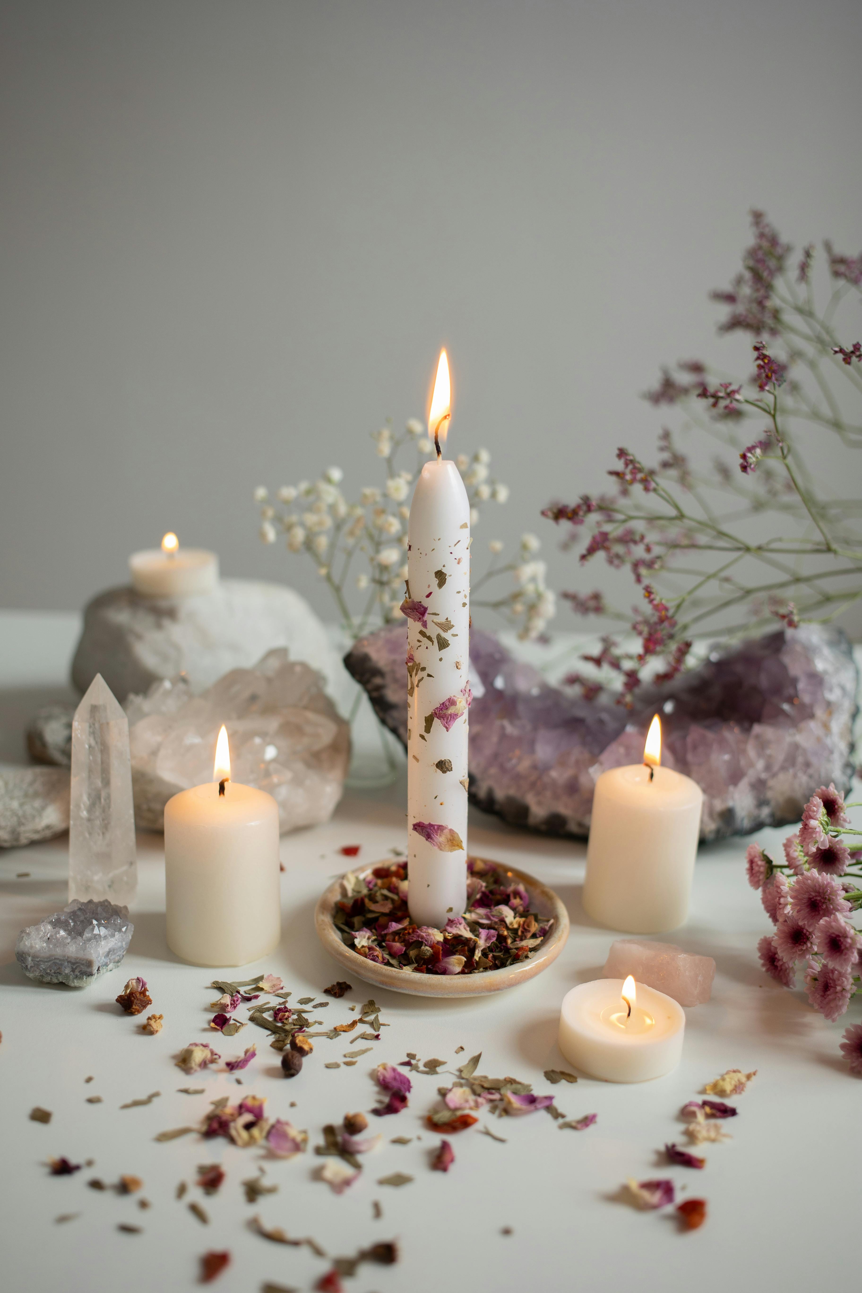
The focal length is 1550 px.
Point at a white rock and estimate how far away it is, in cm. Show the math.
Pixel: (197, 636)
Opposite edges: (78, 644), (323, 629)
Apparent size = √((323 − 78)² + (644 − 629)²) = 245 px
True size ≈ 12.0 cm
Distance = focal length × true size / apparent size = 1550 × 12.0 / 245 = 75.9 cm
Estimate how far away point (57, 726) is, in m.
0.729
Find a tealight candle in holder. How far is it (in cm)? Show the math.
Pixel: (620, 1031)
Opposite edges: (560, 1019), (681, 1042)
Apparent size = √((681 − 560)² + (1042 − 1019)²) = 123 px
True size ≈ 4.0 cm
Distance = focal length × true size / apparent size = 1550 × 4.0 / 123 = 50.4 cm
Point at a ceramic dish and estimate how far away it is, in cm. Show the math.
Pixel: (441, 980)
Opposite edges: (330, 952), (565, 941)
Apparent size = √((565 − 330)² + (952 − 941)²) = 235 px
True size ≈ 7.9 cm
Distance = focal length × true size / apparent size = 1550 × 7.9 / 235 = 52.1 cm
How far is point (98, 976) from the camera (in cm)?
54.9
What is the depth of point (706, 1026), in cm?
53.2
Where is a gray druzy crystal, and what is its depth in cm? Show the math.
Pixel: (75, 943)
Opposite edges: (18, 963), (131, 923)
Apparent size = √((131 − 18)² + (963 − 923)²) = 120 px
True size ≈ 4.2 cm
Distance = focal length × true size / apparent size = 1550 × 4.2 / 120 = 54.2 cm
